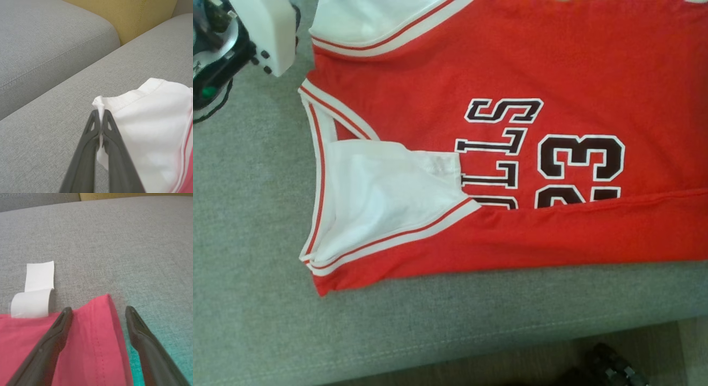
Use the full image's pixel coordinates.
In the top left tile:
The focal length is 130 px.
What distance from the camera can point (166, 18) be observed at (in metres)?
0.583

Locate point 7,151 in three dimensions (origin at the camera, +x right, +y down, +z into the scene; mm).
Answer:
(-120, 73, 172)

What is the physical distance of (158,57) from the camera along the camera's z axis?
0.926ft

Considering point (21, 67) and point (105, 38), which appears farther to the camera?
point (105, 38)

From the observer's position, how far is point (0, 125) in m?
0.212

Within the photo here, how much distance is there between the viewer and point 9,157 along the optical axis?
6.54 inches

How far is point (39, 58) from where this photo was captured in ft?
1.149

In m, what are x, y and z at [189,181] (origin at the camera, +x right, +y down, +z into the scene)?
(0.097, 0.090, 0.126)

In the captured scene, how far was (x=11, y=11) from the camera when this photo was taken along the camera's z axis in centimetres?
48.1

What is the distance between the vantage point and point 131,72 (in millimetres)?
255

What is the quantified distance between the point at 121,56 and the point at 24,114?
9.10 inches

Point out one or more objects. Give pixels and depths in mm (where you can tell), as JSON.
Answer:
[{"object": "yellow cushion", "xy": [132, 16], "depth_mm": 482}, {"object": "white sleeve", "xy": [151, 112]}]

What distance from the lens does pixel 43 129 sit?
189 mm

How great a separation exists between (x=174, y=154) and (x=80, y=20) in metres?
0.475

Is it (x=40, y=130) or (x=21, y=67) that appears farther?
(x=21, y=67)

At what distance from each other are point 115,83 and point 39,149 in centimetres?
15.8

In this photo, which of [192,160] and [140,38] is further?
[140,38]

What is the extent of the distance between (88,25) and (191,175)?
467mm
